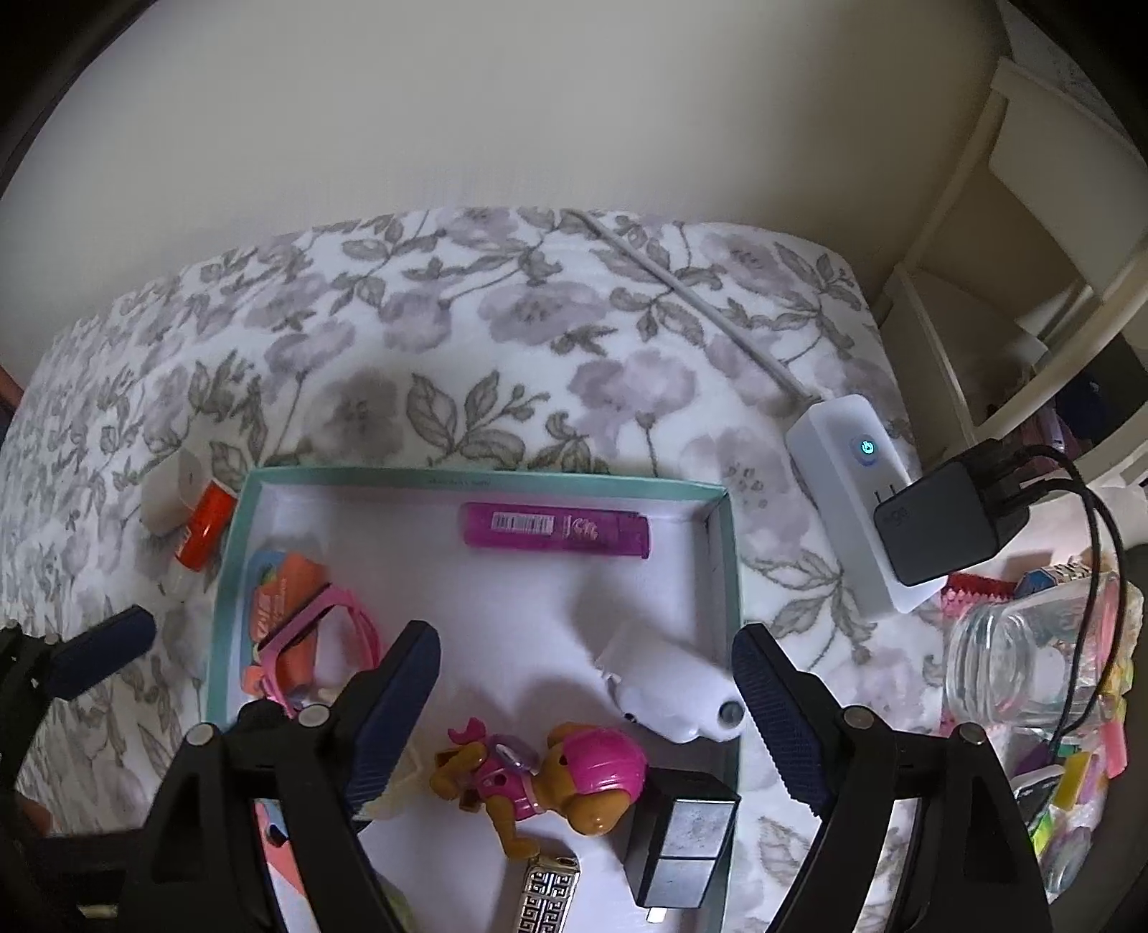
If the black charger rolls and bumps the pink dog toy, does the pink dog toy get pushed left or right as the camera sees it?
left
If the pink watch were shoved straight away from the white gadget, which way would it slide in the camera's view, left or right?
left
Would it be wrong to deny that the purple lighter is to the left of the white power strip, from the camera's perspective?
yes
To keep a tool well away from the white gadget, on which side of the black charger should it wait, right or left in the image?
right
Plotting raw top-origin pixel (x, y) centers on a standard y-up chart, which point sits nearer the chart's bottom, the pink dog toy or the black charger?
the black charger
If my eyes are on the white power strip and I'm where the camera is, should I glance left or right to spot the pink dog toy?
left
